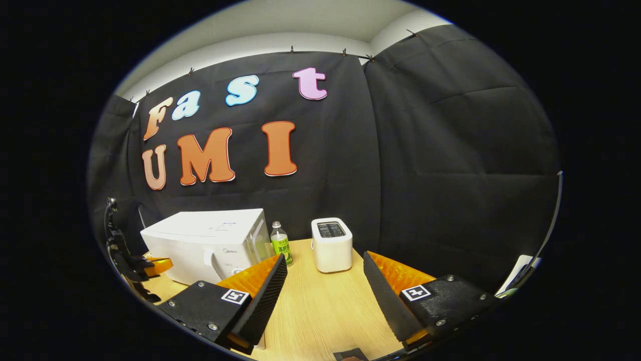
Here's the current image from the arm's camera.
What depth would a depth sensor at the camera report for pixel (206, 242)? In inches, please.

Depth: 11.6 inches.

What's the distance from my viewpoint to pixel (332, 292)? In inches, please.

Estimated at 14.9 inches.

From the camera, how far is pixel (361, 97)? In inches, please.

Its depth is about 33.5 inches.

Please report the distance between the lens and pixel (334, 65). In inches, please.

Its depth is about 31.3 inches.

